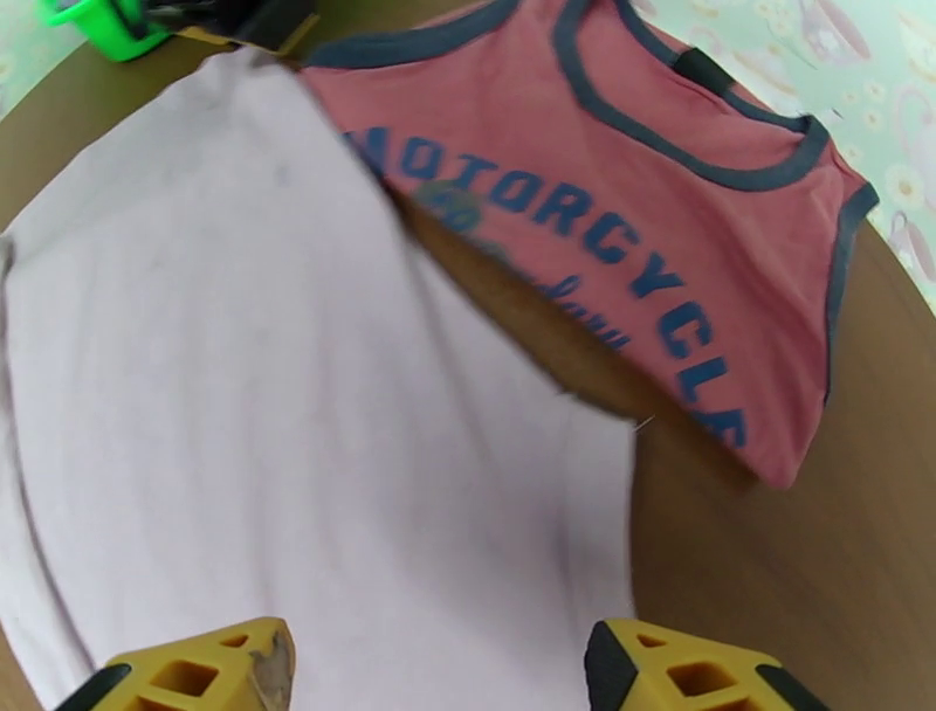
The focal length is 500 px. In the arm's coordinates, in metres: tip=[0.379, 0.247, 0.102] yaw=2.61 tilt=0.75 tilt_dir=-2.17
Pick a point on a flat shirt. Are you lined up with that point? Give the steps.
Flat shirt: pixel (294, 408)
Spot straight below the gripper: (447, 580)
Error right in the picture: about -0.060 m
Error up in the picture: about 0.067 m
Picture right, in the arm's axes = (cos(yaw), sin(yaw)) = (cos(2.61), sin(2.61)) = (-0.862, 0.507)
Picture up, in the arm's axes = (-sin(yaw), cos(yaw)) = (-0.507, -0.862)
Move = error right * picture right + error up * picture up = -0.060 * (-0.862, 0.507) + 0.067 * (-0.507, -0.862) = (0.018, -0.088) m
Target = tip + move = (0.379, 0.247) + (0.018, -0.088) = (0.397, 0.159) m
Length of the move = sqrt(0.018^2 + (-0.088)^2) = 0.090 m
Lined up (within 0.02 m)? 0.090 >= 0.02, so no
